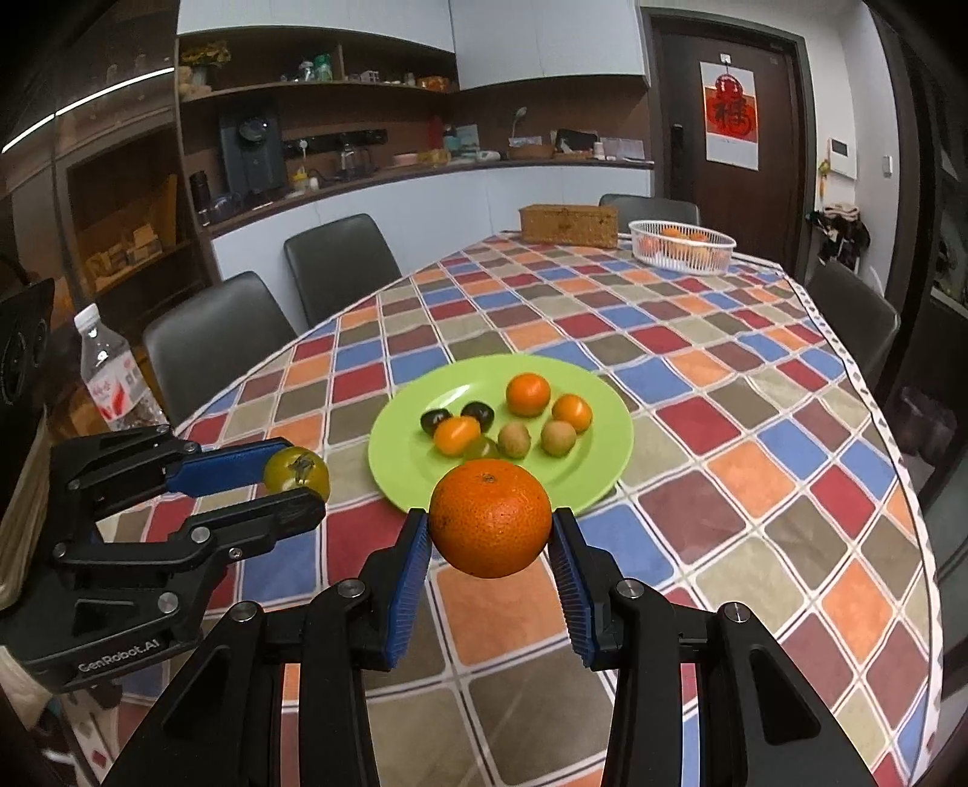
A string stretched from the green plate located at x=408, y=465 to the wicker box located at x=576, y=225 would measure 81.4 cm.
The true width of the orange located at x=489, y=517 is 3.7 cm.
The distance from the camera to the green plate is 29.0 cm.
